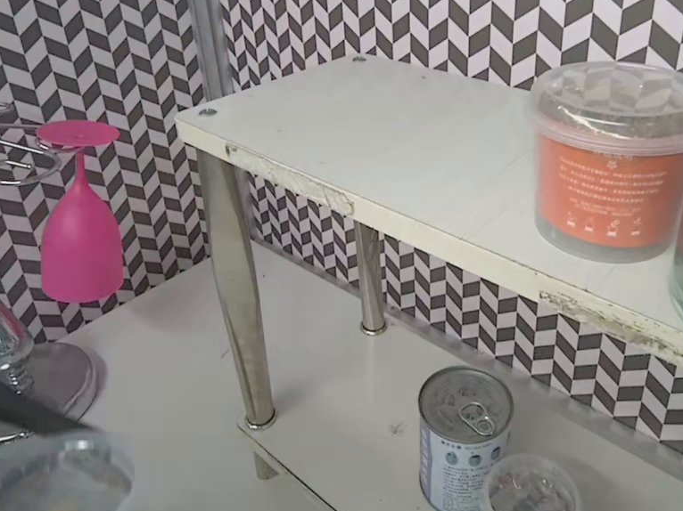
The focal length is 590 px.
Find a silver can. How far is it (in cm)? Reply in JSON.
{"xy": [462, 400], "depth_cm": 46.0}
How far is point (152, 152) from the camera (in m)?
0.82
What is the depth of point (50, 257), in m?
0.61
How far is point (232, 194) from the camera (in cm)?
44.5
